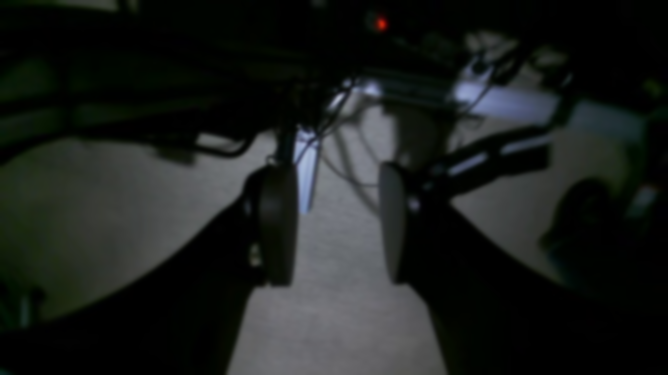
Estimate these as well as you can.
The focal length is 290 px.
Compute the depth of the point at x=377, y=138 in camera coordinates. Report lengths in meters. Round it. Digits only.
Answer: 0.73
